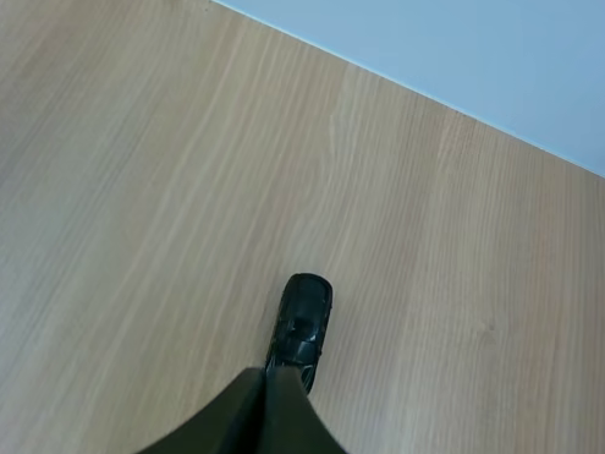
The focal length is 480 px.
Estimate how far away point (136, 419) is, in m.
0.233
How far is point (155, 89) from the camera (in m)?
0.301
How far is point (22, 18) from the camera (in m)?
0.291
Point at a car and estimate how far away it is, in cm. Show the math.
Location: (302, 315)
Opposite edges: (276, 324), (324, 336)
Size in pixels = sqrt((324 - 276)^2 + (336 - 324)^2) = 49 px
Real size: about 2.7 cm
Distance from the camera = focal length * real size / size in pixels = 480 * 2.7 / 49 = 26.4 cm
